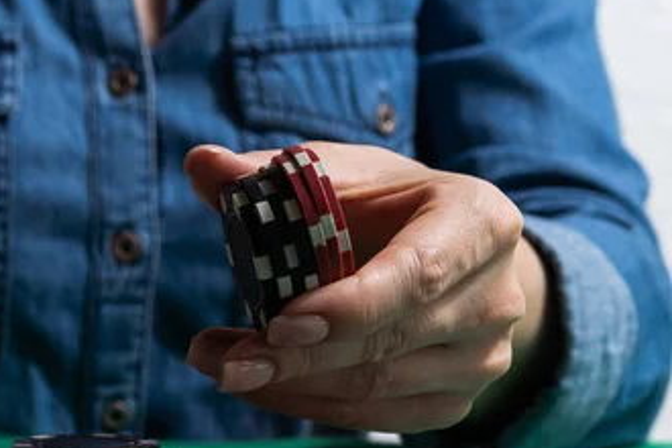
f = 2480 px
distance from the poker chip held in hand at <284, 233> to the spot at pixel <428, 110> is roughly thirty centimetres
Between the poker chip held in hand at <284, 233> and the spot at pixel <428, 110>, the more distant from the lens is the spot at pixel <428, 110>.
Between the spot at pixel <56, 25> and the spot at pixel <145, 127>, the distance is five centimetres.
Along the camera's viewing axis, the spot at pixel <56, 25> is eighty-three centimetres out.
